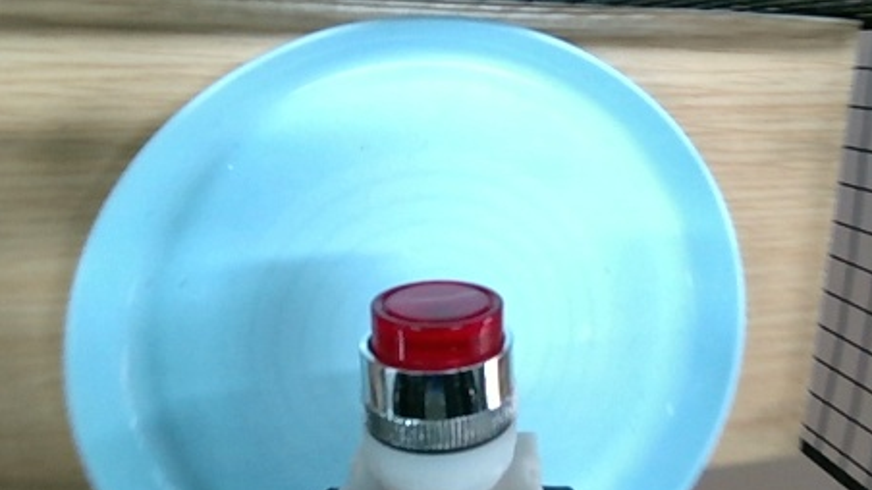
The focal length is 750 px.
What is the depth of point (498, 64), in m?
0.203
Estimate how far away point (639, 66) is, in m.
0.221
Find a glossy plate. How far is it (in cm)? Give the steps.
Pixel: (222, 357)
Endpoints: (64, 333), (742, 266)
Size in the image = √((742 - 64)² + (333 - 266)²) = 681 px
Actual size ≈ 18.7 cm
Depth = focal length · actual size / size in the image = 750 · 18.7 / 681 = 20.6 cm
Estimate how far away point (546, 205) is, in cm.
22.0
